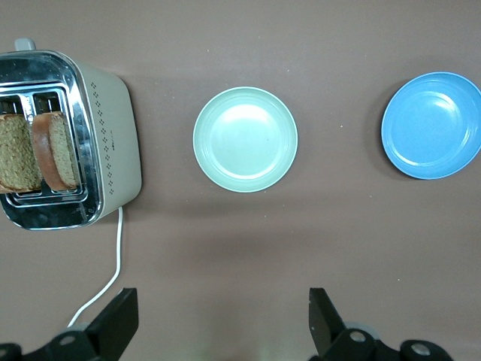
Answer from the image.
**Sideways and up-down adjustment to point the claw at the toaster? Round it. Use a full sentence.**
The in-plane displacement between the gripper axis and the toaster amounts to 26 cm left and 18 cm up.

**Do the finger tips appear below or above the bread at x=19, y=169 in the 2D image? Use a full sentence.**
The finger tips appear below the bread at x=19, y=169 in the 2D image.

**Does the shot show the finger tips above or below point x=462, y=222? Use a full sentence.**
The finger tips appear below point x=462, y=222 in the shot.

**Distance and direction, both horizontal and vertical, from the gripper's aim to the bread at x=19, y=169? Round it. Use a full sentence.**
The in-plane displacement between the gripper axis and the bread at x=19, y=169 amounts to 30 cm left and 6 cm up.

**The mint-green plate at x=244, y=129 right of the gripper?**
yes

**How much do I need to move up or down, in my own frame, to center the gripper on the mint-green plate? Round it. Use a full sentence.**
The gripper's vertical error to the mint-green plate, expressed in its own frame, is 13 cm up.

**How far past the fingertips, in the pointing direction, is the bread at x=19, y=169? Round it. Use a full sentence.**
The fingertips would come level with the bread at x=19, y=169 after a forward move of 24 cm.

